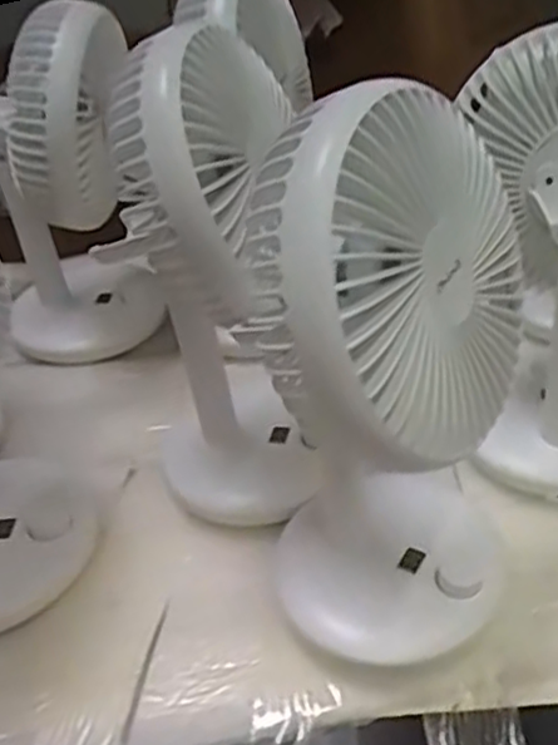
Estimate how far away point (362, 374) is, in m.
0.269
